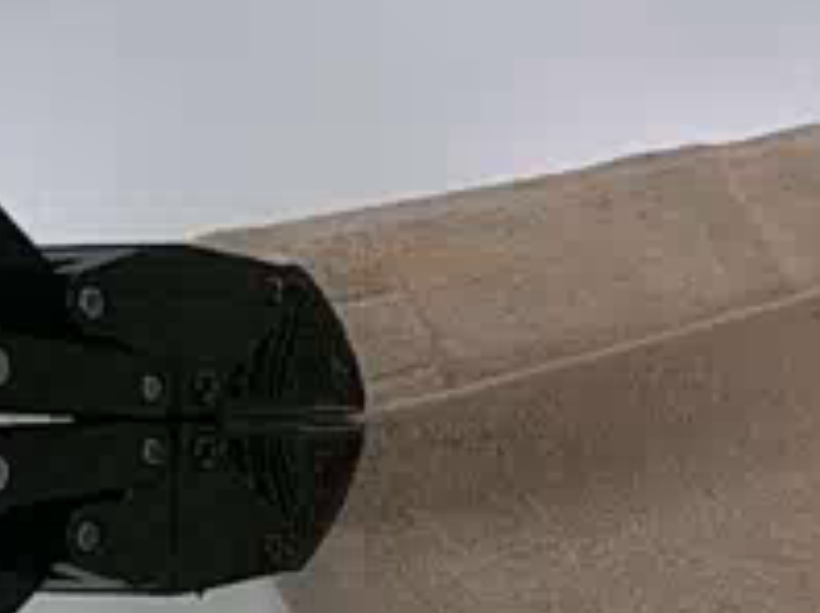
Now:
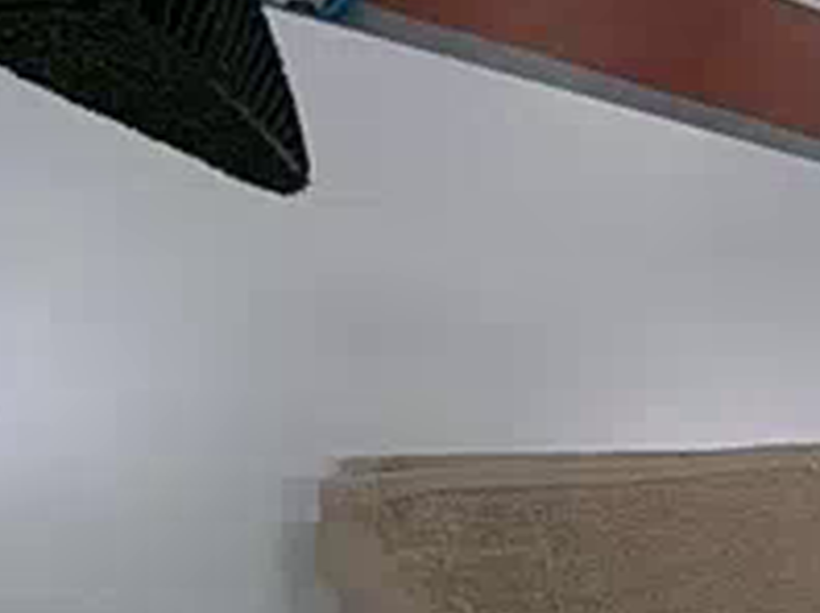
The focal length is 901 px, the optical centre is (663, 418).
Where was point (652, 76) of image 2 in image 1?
out of view
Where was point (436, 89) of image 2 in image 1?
out of view
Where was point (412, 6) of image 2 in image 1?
out of view
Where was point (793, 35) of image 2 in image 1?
out of view
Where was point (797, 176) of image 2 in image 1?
out of view
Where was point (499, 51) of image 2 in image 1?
out of view
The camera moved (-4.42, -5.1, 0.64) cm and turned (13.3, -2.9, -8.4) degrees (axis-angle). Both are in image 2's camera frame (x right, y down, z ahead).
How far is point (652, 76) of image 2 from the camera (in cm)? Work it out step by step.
Same point in image 1: out of view, so can't triangulate
Depth by eye ≈ 225.7 cm
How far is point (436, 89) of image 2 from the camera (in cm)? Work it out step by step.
Same point in image 1: out of view, so can't triangulate
Depth by eye ≈ 44.4 cm
